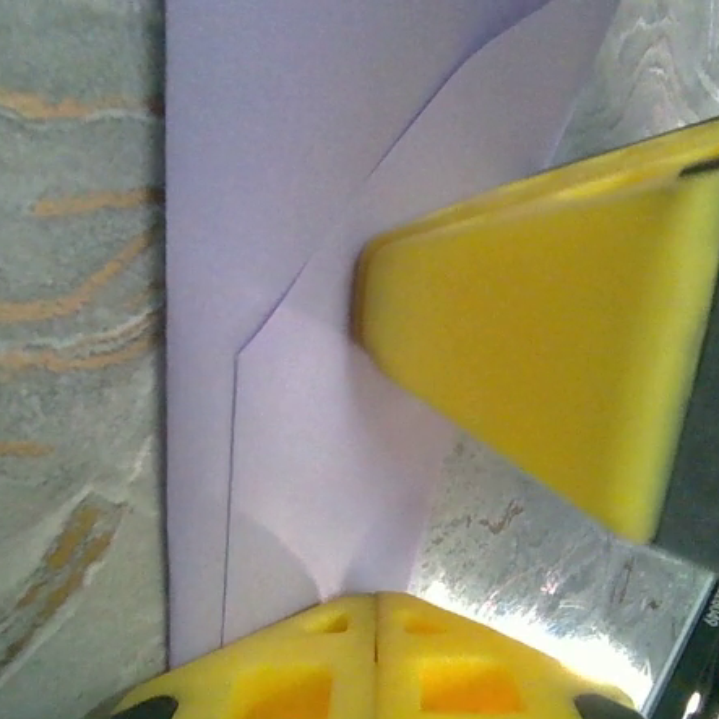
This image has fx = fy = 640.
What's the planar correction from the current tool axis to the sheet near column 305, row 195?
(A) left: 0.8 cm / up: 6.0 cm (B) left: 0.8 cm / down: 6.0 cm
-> (A) left: 0.8 cm / up: 6.0 cm
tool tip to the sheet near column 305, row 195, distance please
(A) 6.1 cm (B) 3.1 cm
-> (A) 6.1 cm
